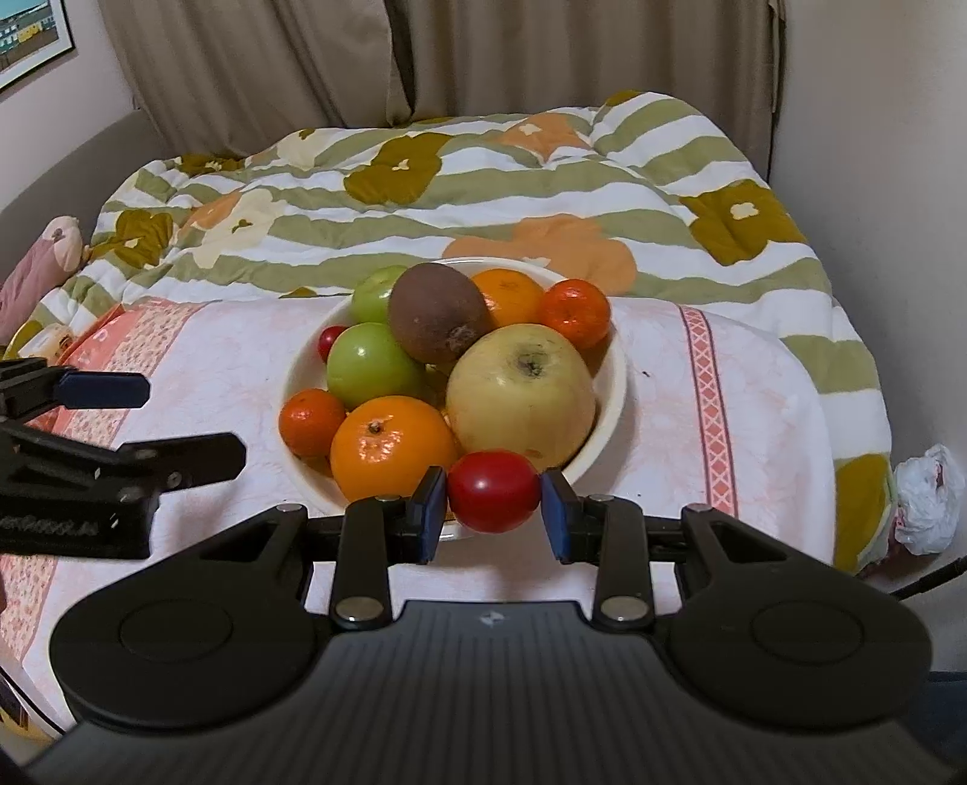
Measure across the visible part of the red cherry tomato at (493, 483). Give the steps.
True size ≈ 2.6 cm
Opposite edges: (493, 450), (493, 532)
Size in the image = 532 − 450 = 82 px
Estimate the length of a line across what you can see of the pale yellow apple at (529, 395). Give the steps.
True size ≈ 6.9 cm
Opposite edges: (451, 374), (595, 413)
Size in the image = √((595 − 451)² + (413 − 374)²) = 149 px
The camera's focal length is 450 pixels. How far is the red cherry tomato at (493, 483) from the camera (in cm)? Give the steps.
Depth = focal length × true size / size in the image = 450 × 2.6 / 82 = 14.3 cm
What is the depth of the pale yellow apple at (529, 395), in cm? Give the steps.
Depth = focal length × true size / size in the image = 450 × 6.9 / 149 = 20.8 cm
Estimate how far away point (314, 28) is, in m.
0.896
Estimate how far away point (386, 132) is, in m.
1.001
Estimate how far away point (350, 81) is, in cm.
100.2
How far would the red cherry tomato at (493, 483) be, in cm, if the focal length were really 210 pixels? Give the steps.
Depth = focal length × true size / size in the image = 210 × 2.6 / 82 = 6.7 cm
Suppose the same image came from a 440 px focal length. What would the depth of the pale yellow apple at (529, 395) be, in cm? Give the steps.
Depth = focal length × true size / size in the image = 440 × 6.9 / 149 = 20.4 cm
